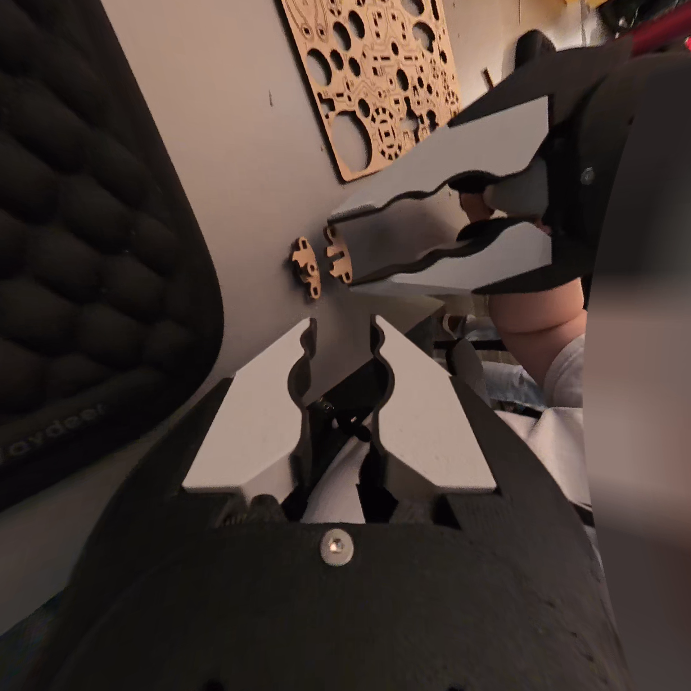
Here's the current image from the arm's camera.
Input: What is the depth value of the point at (68, 102)?
Output: 0.077 metres
Input: Which of these is closer to the viewer: the point at (107, 257) or the point at (220, 374)?
Output: the point at (107, 257)
Input: In terms of depth, which comes first from the camera: the point at (516, 47) or the point at (476, 471)?
Output: the point at (476, 471)
